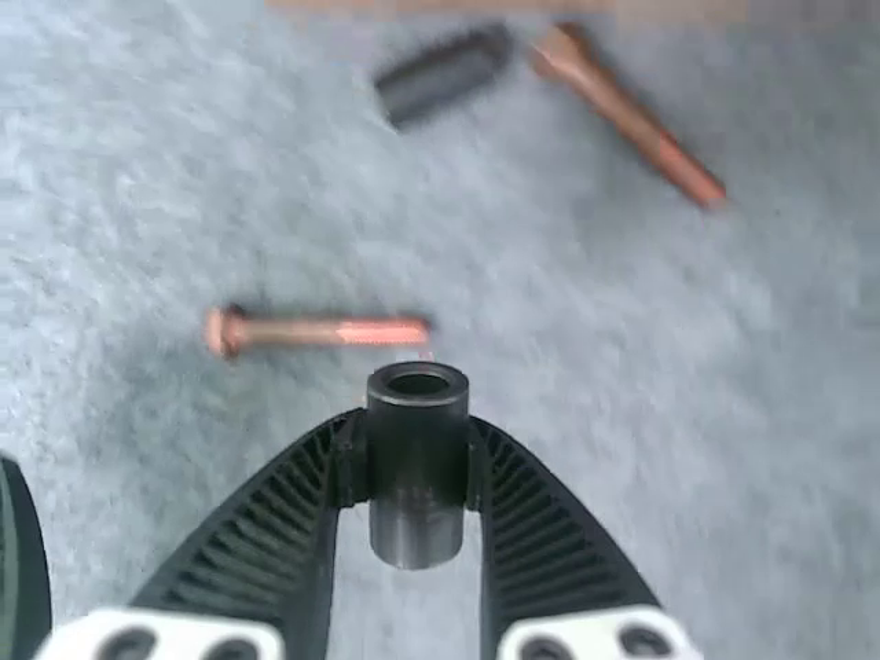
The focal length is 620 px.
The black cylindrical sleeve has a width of 19 mm.
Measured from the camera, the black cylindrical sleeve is 118 mm away.
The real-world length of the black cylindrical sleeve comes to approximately 43 mm.
